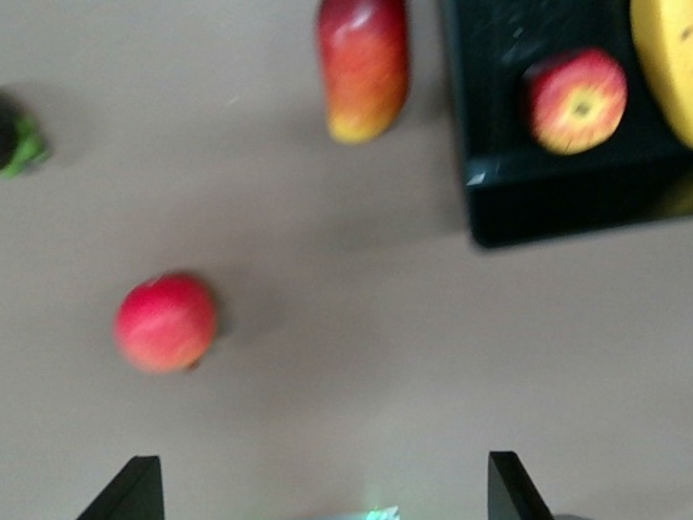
Question: Depth reading at the pomegranate at pixel [167, 322]? Roughly is fine.
Answer: 44 centimetres

Question: what depth is the spot at [558, 89] at
Roughly is fine.
Answer: 36 centimetres

Question: How far does the camera sit from the spot at [592, 212]? Roughly is fine.
Answer: 38 centimetres

